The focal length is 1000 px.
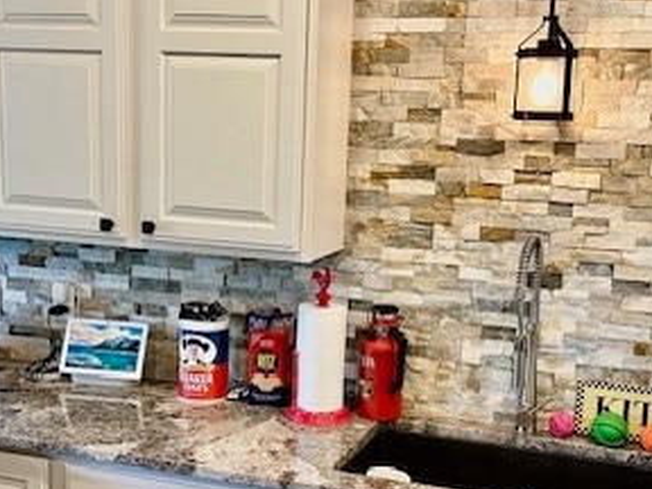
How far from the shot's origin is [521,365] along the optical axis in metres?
2.56

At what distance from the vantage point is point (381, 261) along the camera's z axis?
8.91 feet

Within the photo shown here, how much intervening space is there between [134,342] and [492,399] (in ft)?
3.38

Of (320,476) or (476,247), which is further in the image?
(476,247)

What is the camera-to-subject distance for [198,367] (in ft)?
8.82

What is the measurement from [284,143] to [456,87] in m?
0.49

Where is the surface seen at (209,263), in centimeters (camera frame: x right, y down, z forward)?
(-33, 6, 286)

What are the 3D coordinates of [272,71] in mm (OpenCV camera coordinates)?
(-127, -414, 2422)

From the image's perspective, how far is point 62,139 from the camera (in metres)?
2.63

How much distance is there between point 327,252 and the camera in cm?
261

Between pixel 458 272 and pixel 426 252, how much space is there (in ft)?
0.33

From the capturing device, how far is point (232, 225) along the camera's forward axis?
2516 mm

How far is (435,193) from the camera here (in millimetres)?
2646

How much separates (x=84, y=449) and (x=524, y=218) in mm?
1229

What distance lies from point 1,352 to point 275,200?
1.19 m

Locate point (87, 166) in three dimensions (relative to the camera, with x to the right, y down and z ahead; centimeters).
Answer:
(-62, -20, 261)

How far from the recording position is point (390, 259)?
8.87 ft

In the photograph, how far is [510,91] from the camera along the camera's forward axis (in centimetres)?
256

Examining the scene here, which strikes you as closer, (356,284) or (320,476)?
(320,476)

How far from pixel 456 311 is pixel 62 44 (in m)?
1.23
